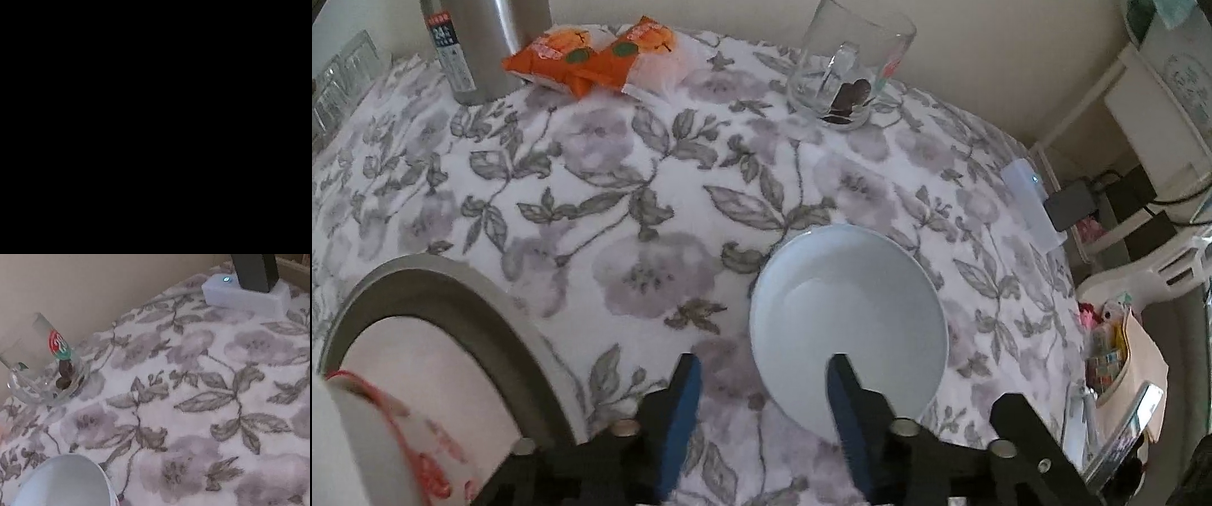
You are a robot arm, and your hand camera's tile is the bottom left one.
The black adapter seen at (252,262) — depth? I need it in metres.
0.268 m
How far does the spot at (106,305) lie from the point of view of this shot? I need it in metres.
0.467 m
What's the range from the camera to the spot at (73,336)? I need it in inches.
18.6 in
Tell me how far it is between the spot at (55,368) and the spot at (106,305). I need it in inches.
7.5 in
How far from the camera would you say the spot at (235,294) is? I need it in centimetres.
32.1 cm
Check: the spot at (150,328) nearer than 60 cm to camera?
Yes
